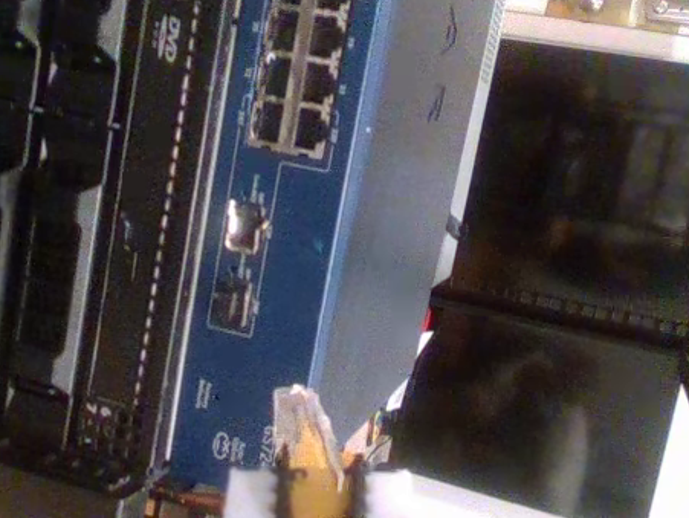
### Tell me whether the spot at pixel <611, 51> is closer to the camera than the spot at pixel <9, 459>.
No.

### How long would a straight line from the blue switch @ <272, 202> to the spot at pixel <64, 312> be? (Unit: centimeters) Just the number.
7.9

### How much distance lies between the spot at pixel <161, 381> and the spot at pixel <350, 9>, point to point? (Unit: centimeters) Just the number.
13.4

